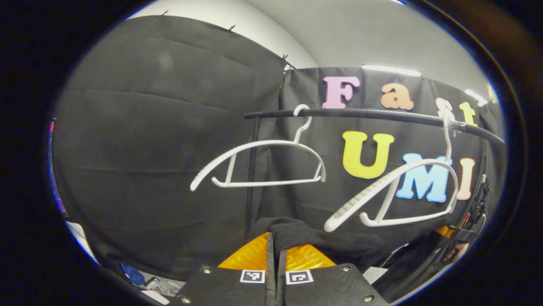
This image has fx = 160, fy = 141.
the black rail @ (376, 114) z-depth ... 21 cm
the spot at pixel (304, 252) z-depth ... 9 cm
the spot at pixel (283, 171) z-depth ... 102 cm
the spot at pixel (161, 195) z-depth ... 58 cm
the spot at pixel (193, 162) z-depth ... 71 cm
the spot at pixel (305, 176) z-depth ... 93 cm
